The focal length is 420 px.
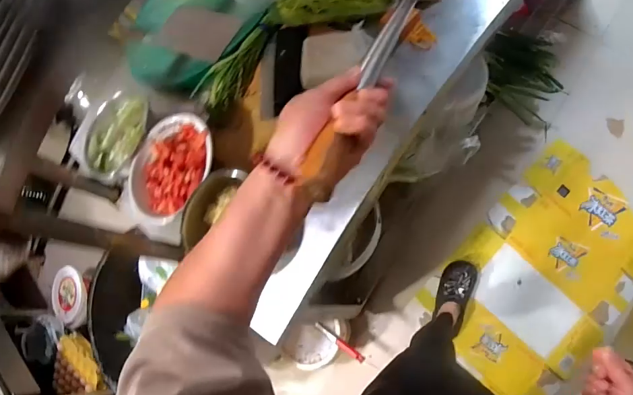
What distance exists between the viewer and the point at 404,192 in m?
1.39

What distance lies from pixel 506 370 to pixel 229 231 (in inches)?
49.56

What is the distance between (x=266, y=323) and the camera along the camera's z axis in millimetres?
700

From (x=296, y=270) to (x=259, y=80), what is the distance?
36.2 centimetres

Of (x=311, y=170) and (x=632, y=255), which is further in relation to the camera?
(x=632, y=255)

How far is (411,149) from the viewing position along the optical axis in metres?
1.01

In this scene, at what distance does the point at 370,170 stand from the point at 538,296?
952 mm

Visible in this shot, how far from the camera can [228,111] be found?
0.80 metres

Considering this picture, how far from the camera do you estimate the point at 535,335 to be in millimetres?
1227

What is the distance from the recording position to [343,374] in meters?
1.44

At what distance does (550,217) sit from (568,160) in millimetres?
250

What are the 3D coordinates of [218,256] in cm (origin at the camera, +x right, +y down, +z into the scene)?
(-8.1, 4.5, 33.2)

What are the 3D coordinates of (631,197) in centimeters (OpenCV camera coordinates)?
(121.4, -3.7, 129.0)

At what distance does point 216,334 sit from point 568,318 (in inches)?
52.91

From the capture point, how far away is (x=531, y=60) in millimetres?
1319

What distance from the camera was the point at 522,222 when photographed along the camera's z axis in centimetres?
138.6

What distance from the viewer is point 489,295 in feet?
4.35

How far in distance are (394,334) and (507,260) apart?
1.695 ft

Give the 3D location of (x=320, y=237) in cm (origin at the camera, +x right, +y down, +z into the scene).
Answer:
(0.7, 6.7, 70.5)
